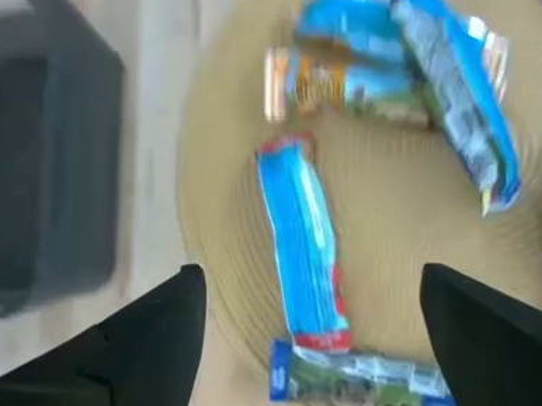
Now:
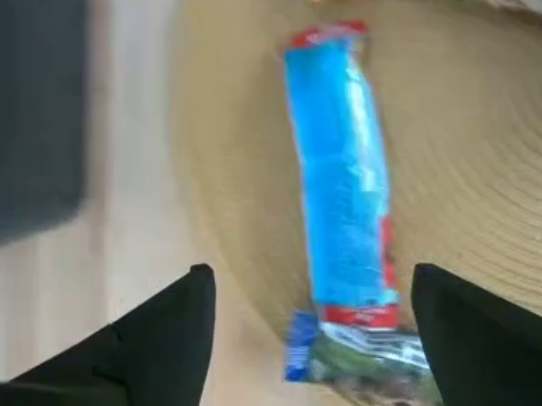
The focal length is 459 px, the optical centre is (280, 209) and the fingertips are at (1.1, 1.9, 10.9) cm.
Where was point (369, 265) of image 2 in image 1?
[325, 301]
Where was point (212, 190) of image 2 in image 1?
[213, 261]
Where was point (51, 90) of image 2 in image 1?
[95, 188]
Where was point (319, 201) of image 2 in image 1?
[287, 255]
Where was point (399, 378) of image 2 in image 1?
[355, 387]
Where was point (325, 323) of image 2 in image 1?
[296, 347]
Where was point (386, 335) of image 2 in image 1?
[342, 355]
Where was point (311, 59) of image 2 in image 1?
[275, 159]
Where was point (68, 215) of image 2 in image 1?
[101, 284]
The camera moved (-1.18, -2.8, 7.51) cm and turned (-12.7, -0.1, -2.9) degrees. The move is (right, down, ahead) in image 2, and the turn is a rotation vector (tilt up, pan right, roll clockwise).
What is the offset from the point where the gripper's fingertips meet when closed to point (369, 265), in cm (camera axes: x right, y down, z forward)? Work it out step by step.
Same point in image 1: (325, 301)
Lens distortion: small
With the camera's turn undone = (325, 301) rotated by (12.7, 0.1, 2.9) degrees = (323, 200)
Disparity in y = 200 − 265 = -65 px
Pixels from centre = 200 − 209 = -9 px
Depth = (focal length × move down − pixels from centre × move ahead) ÷ disparity = (459 × (-2.8) − (-9) × 7.51) ÷ (-65) = (-1285.2 − (-67.59)) ÷ (-65) = -1217.61 ÷ (-65) = 18.7 cm
Right of the camera = (x − centre x) × depth ÷ focal length = (369 − 280) × 18.7 ÷ 459 = 3.6 cm
Down from the camera = (y − centre y) × depth ÷ focal length = (265 − 209) × 18.7 ÷ 459 = 2.3 cm
Offset = (right, down, depth) − fingertips = (3.6, 2.3, 18.7) − (1.1, 1.9, 10.9) = (2.5, 0.4, 7.8) cm
Would the fingertips close on that exact spot? no
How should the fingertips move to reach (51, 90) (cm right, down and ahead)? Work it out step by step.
Same point in image 1: (95, 188)
Lens distortion: small
With the camera's turn undone = (95, 188) rotated by (12.7, 0.1, 2.9) degrees = (93, 73)
Disparity in x = 93 − 51 = 42 px
Pixels from centre = 93 − 280 = -187 px
Depth = (focal length × move right − pixels from centre × move ahead) ÷ disparity = (459 × (-1.18) − (-187) × 7.51) ÷ 42 = (-541.62 − (-1404.37)) ÷ 42 = 862.75 ÷ 42 = 20.5 cm
Right of the camera = (x − centre x) × depth ÷ focal length = (51 − 280) × 20.5 ÷ 459 = -10.2 cm
Down from the camera = (y − centre y) × depth ÷ focal length = (90 − 209) × 20.5 ÷ 459 = -5.3 cm
Offset = (right, down, depth) − fingertips = (-10.2, -5.3, 20.5) − (1.1, 1.9, 10.9) = (-11.3, -7.2, 9.6) cm
Would the fingertips close on that exact spot? no
